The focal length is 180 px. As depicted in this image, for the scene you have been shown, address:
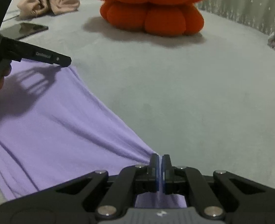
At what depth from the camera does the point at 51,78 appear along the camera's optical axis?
0.280 metres

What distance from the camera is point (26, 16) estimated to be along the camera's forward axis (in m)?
0.652

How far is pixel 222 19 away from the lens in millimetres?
1055

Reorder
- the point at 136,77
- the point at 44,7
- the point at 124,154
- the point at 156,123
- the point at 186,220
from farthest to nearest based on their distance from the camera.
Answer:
the point at 44,7 → the point at 136,77 → the point at 156,123 → the point at 124,154 → the point at 186,220

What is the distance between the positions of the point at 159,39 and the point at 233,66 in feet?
0.717

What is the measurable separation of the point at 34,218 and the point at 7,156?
0.164 m

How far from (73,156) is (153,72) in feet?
0.721

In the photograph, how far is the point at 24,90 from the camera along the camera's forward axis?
0.252 metres

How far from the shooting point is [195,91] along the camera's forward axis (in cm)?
29.7

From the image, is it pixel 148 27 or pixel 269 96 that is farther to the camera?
pixel 148 27

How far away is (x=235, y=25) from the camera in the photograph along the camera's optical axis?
99.1cm

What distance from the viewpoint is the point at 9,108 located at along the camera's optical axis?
22.0cm

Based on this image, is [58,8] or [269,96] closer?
[269,96]

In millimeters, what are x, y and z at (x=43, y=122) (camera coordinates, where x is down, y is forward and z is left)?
(13, 208, 120)

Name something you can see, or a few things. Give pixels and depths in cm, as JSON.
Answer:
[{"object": "grey bed", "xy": [183, 89], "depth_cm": 29.9}, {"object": "dark tablet", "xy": [24, 30], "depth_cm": 50.8}, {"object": "beige garment", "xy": [46, 3], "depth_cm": 67.6}, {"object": "purple garment", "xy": [56, 128], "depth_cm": 20.3}]

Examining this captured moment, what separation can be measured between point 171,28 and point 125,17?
14.1cm

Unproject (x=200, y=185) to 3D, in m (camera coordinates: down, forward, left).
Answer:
(0.033, 0.075, -0.028)

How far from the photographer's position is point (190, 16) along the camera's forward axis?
0.510m
